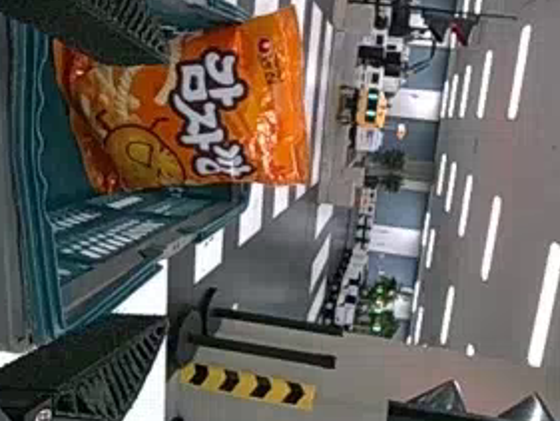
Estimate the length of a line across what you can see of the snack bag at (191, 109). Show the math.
True size: about 22.0 cm
Edge pixels: (71, 126), (302, 94)
Apparent size = sqrt((302 - 71)^2 + (126 - 94)^2) = 233 px
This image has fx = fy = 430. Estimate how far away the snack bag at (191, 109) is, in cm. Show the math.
Distance = focal length * true size / apparent size = 430 * 22.0 / 233 = 40.6 cm
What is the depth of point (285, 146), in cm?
42.0
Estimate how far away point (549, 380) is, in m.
2.789
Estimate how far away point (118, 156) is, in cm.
40.4
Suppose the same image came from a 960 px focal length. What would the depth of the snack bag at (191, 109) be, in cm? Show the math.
Distance = focal length * true size / apparent size = 960 * 22.0 / 233 = 90.6 cm
